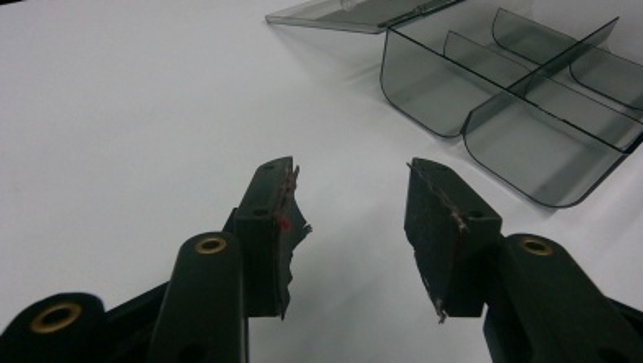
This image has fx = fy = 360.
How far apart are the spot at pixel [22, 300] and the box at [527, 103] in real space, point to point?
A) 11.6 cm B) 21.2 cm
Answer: B)
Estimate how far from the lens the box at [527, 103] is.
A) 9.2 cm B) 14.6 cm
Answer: B)
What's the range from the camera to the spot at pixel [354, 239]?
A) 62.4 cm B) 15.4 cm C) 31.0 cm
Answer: B)
